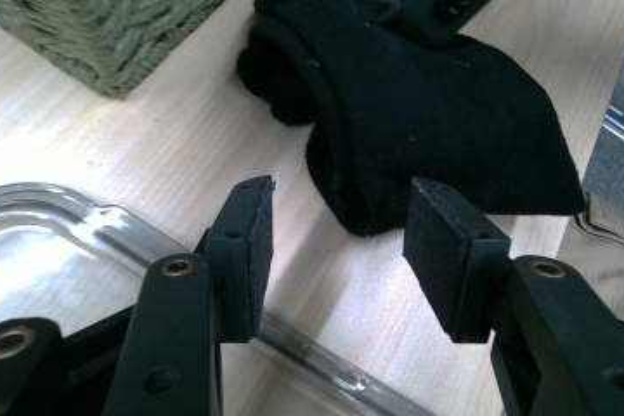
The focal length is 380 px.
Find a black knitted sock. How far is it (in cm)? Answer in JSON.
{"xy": [435, 115], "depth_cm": 13.1}
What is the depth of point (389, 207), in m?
0.13
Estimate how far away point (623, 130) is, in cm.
101.2
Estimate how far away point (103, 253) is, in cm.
12.3
